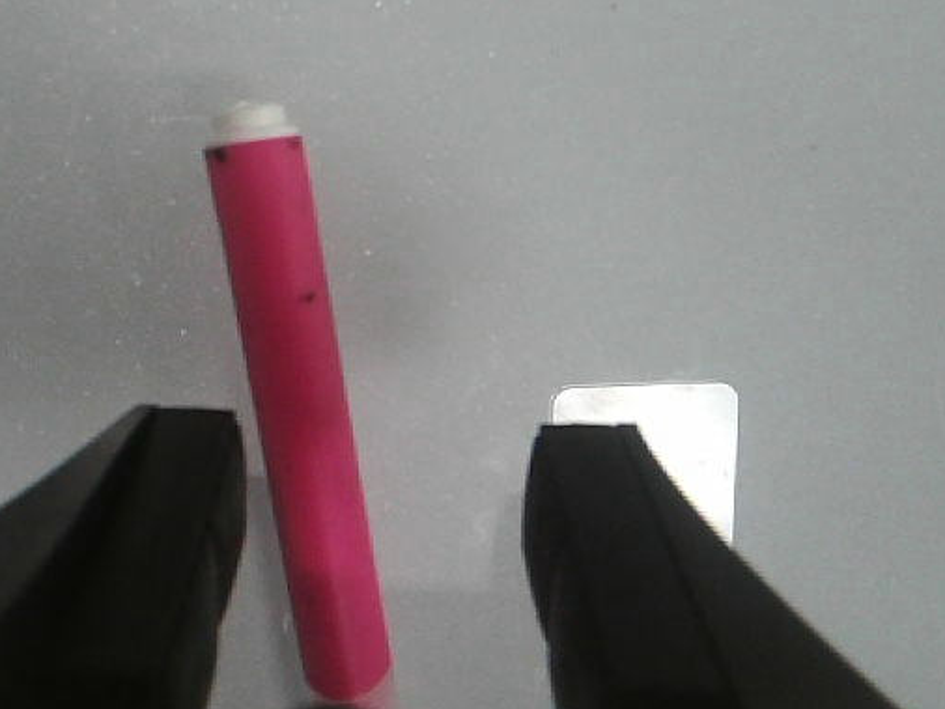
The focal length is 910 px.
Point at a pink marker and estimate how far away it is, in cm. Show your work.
Position in the image: (256, 161)
Edges: (259, 423), (348, 406)
Size in the image = sqrt((348 - 259)^2 + (423 - 406)^2) = 91 px
Physical size: about 1.5 cm
Depth = focal length * physical size / size in the image = 910 * 1.5 / 91 = 15.0 cm
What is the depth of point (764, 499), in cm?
17.2
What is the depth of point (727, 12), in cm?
16.1
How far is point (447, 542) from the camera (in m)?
0.165
